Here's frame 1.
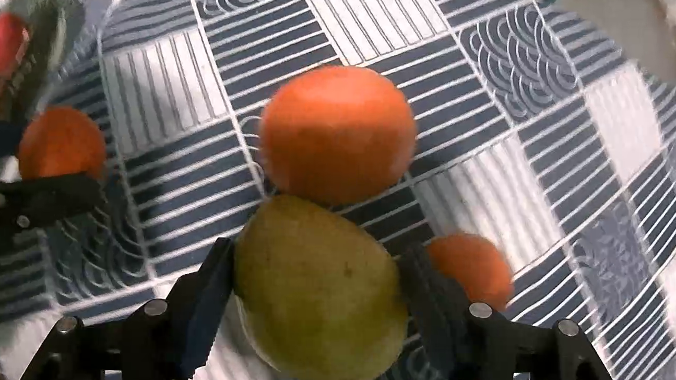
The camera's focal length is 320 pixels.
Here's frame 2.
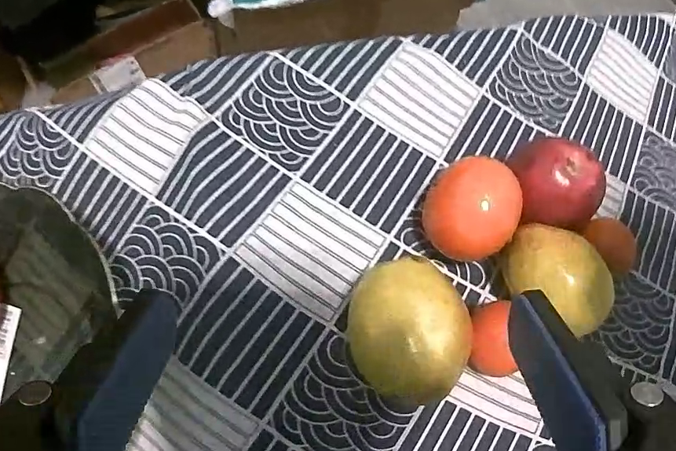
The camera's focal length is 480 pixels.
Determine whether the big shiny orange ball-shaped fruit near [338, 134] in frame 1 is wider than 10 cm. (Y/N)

N.

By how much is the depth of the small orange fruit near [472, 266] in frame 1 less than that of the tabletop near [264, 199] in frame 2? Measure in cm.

19.6 cm.

